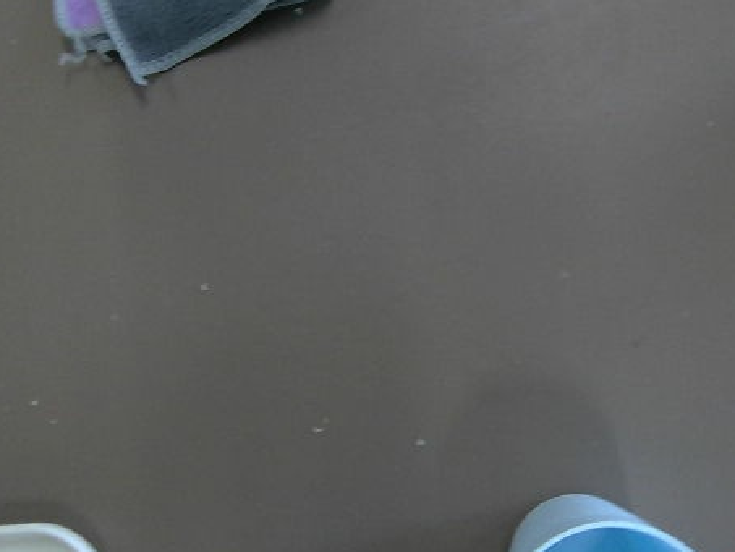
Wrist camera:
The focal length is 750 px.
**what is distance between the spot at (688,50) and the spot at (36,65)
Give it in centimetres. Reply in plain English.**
Roughly 30.7 cm.

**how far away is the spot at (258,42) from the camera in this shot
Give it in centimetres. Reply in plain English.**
Approximately 35.4 cm.

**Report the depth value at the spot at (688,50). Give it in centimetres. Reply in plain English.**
I'd say 32.8 cm.

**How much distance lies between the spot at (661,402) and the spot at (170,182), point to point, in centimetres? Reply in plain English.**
About 24.4 cm apart.

